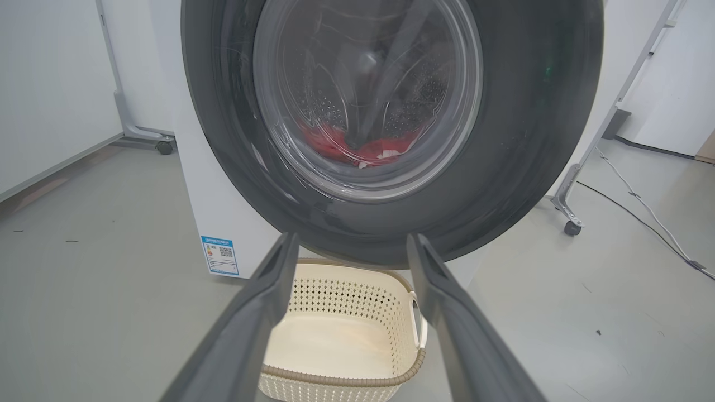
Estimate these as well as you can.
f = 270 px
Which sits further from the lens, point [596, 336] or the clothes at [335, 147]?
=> point [596, 336]
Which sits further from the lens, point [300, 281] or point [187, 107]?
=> point [300, 281]
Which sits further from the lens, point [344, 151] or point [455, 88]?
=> point [344, 151]
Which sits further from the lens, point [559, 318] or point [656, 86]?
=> point [656, 86]
